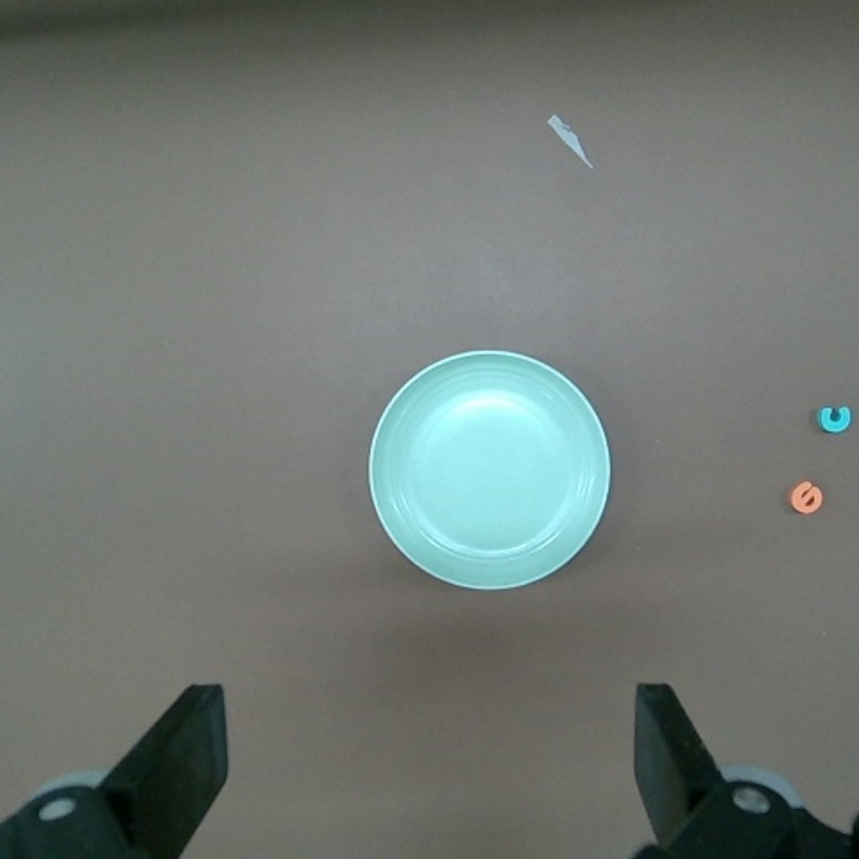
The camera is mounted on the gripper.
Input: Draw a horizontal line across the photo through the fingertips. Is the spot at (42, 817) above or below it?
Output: below
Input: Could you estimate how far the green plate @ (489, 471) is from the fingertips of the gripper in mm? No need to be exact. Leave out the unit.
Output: 422
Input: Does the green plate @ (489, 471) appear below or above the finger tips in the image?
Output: above
